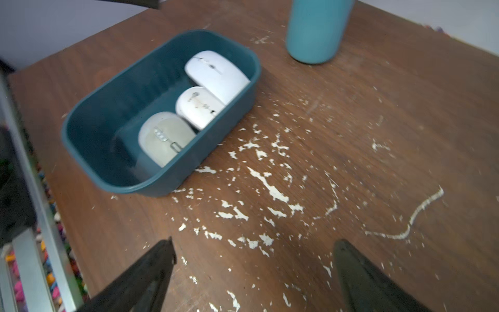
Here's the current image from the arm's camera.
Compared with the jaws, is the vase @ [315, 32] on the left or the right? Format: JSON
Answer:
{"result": "right"}
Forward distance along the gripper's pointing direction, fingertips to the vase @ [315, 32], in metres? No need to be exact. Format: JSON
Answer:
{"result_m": 0.26}
